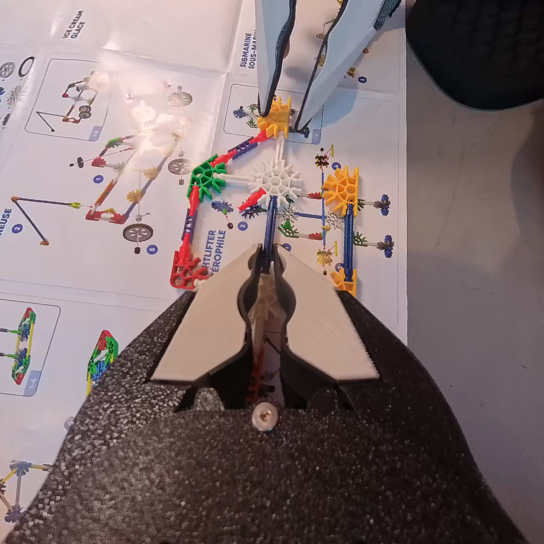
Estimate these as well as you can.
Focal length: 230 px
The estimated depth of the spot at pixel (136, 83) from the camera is 7 in.
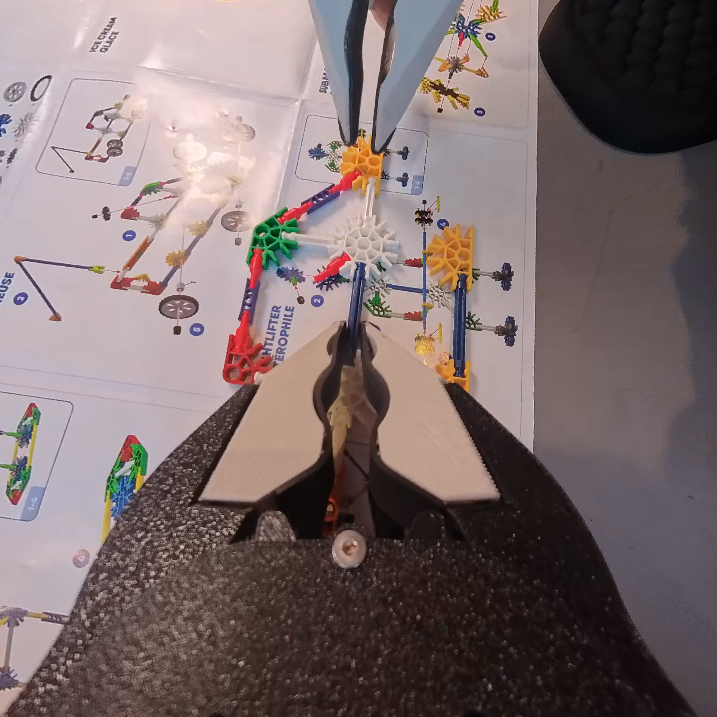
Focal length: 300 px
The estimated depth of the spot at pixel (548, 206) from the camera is 7 in.
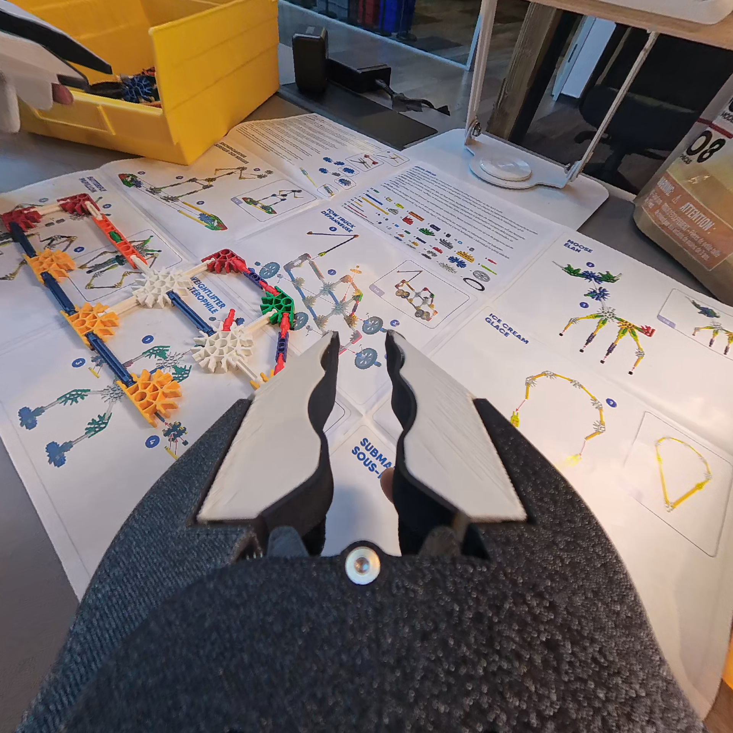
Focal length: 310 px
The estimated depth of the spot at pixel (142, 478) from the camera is 6 in.
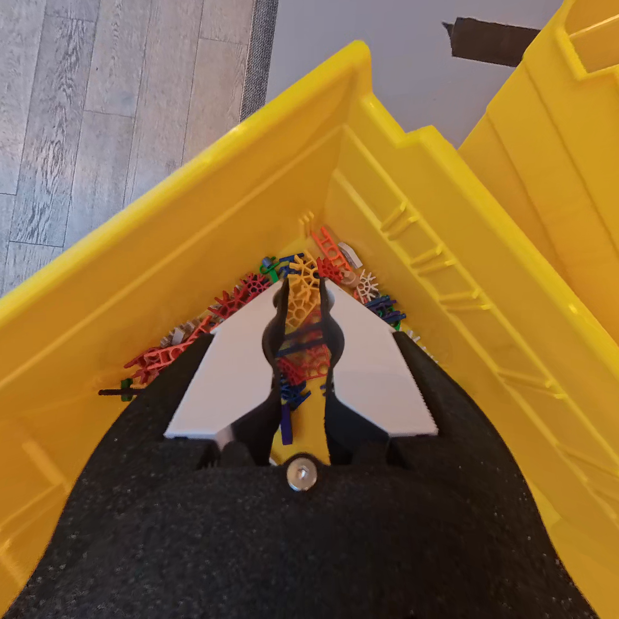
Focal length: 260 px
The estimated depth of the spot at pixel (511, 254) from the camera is 3 in.
